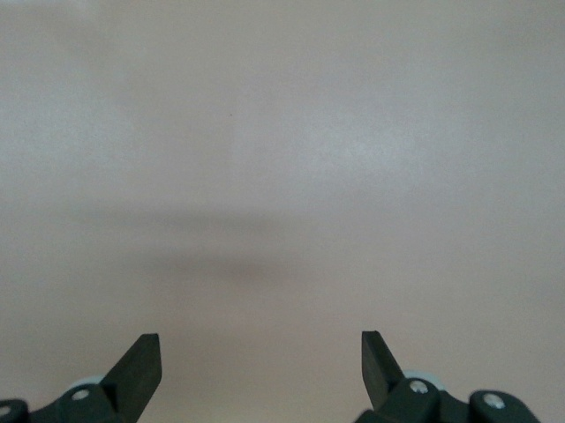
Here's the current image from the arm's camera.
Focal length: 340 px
the camera and point (320, 138) less than 100 centimeters apart?

Yes

please estimate depth for point (90, 143)
(in cm)

Approx. 61.4 centimeters

Point (286, 120) closer than 30 centimeters to the lens?

No

Find the real distance, not the image one, between point (305, 25) and point (494, 315). (in cm)

Approx. 60.5 centimeters

Along the viewing direction, how far away is point (494, 315)? (in cm)

Approx. 60.4 centimeters

